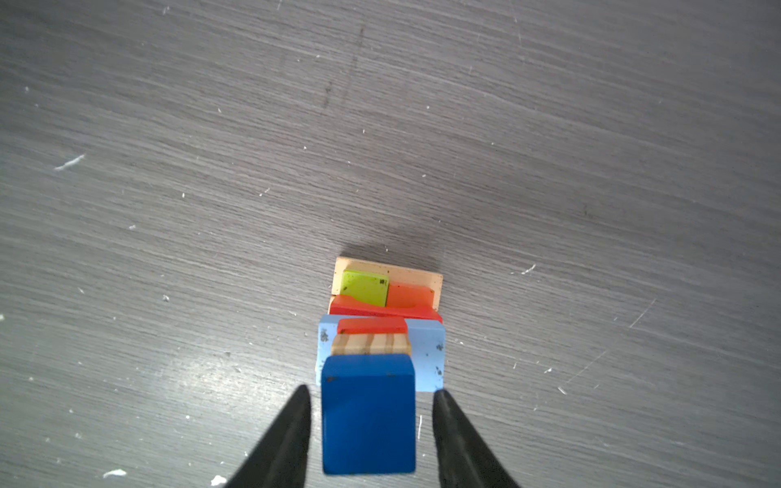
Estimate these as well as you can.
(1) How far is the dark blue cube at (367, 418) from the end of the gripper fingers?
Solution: 13mm
